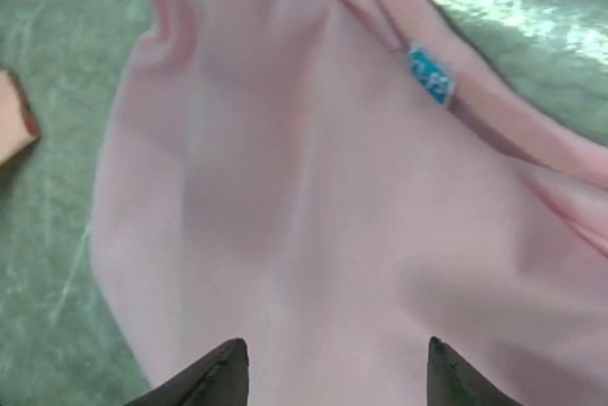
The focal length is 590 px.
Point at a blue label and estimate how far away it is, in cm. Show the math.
Location: (429, 73)
Endpoints: (408, 52), (452, 96)
Apparent span = √((452 − 408)² + (96 − 52)²) = 62 px
Physical span ≈ 2.1 cm
Depth = focal length × physical span / apparent span = 590 × 2.1 / 62 = 20.0 cm
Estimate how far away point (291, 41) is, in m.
0.195
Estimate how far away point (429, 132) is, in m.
0.175
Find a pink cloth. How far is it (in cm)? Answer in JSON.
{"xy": [294, 204], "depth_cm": 20.4}
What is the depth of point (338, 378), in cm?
20.6
